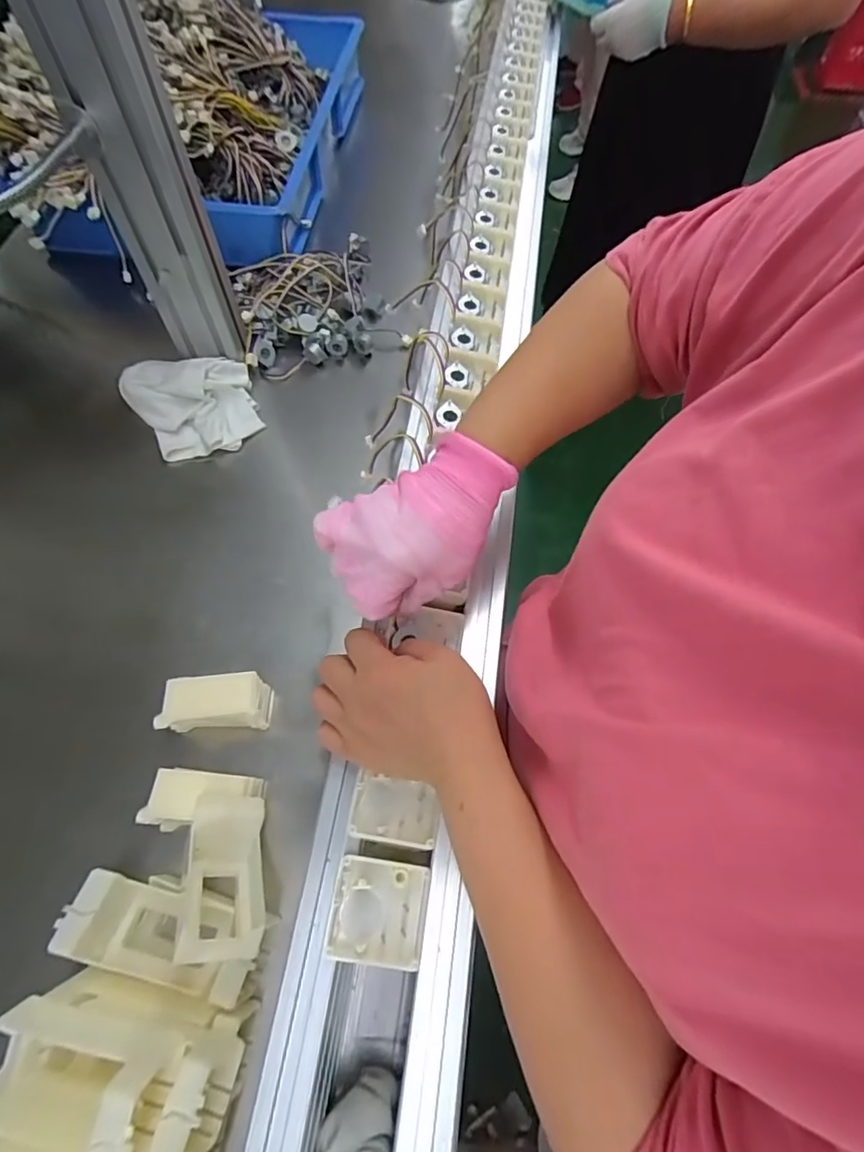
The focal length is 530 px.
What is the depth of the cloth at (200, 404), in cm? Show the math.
Opposite edges: (128, 406), (258, 406)
True size ~ 15.4 cm
Apparent size = 258 - 128 = 130 px
Distance = focal length * true size / apparent size = 530 * 15.4 / 130 = 62.8 cm
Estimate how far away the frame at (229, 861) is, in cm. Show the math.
Opposite edges: (236, 795), (215, 963)
True size ~ 12.4 cm
Apparent size = sqrt((236 - 215)**2 + (963 - 795)**2) = 169 px
Distance = focal length * true size / apparent size = 530 * 12.4 / 169 = 38.9 cm
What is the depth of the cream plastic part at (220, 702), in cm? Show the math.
Opposite edges: (162, 703), (274, 700)
True size ~ 9.8 cm
Apparent size = sqrt((274 - 162)**2 + (703 - 700)**2) = 112 px
Distance = focal length * true size / apparent size = 530 * 9.8 / 112 = 46.4 cm
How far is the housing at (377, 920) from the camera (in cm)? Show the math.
Opposite edges: (388, 860), (372, 966)
True size ~ 6.1 cm
Apparent size = sqrt((388 - 372)**2 + (966 - 860)**2) = 107 px
Distance = focal length * true size / apparent size = 530 * 6.1 / 107 = 30.2 cm
